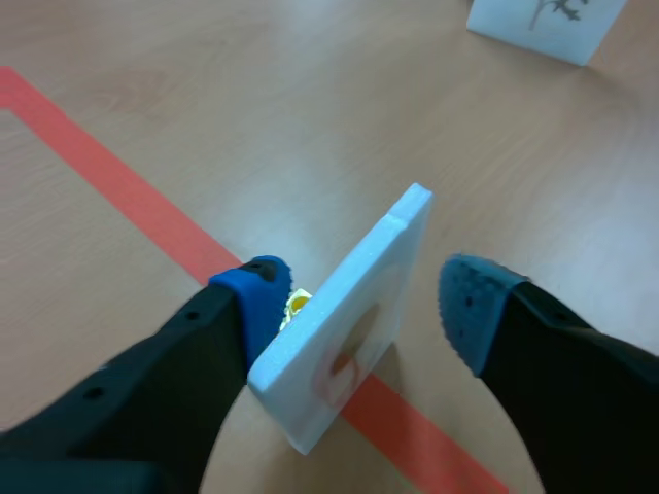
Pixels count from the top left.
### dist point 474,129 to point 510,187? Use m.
0.045 m

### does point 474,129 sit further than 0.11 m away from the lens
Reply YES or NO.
YES

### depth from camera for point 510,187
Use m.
0.207 m

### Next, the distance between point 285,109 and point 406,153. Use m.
0.075 m

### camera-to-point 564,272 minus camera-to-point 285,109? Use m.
-0.054 m

